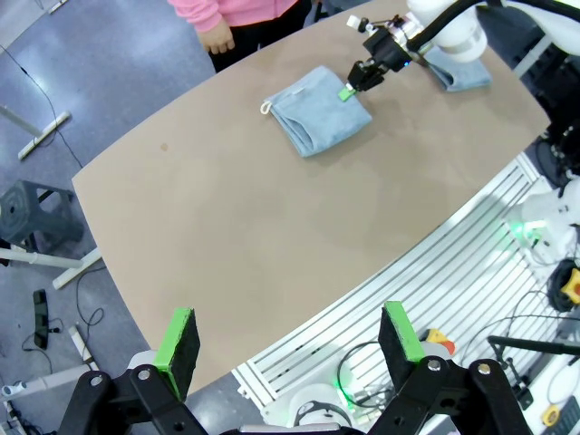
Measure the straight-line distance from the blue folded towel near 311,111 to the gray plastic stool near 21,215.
145.3 cm.
